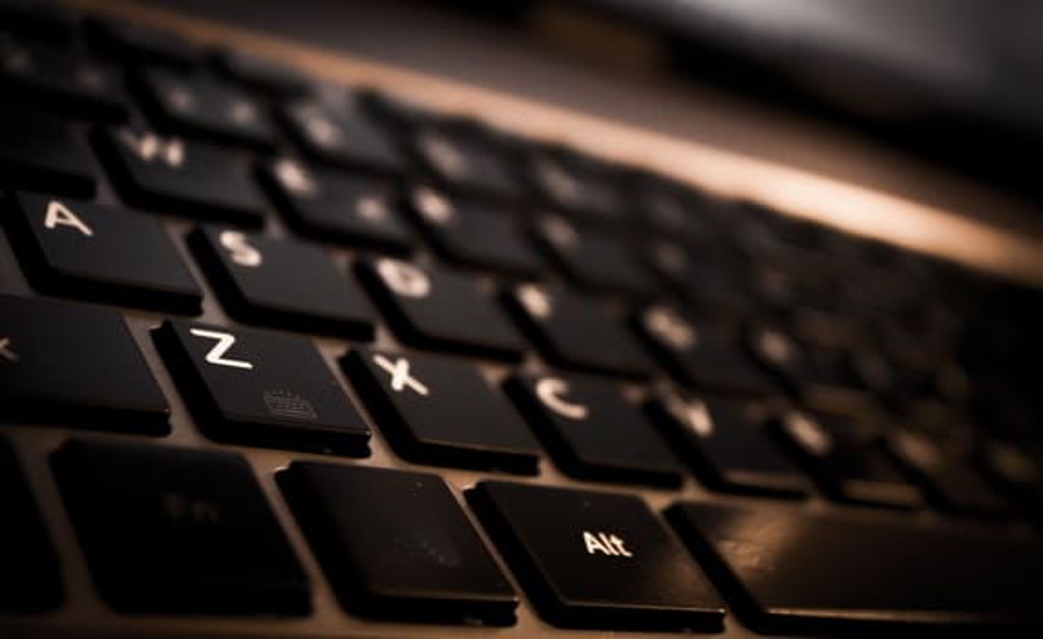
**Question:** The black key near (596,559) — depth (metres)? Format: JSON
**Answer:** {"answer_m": 0.105}

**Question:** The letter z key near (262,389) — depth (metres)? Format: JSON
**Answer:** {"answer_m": 0.100}

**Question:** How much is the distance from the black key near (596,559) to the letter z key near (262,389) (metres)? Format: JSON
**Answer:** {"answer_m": 0.025}

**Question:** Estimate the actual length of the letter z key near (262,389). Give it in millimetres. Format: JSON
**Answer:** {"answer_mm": 15}

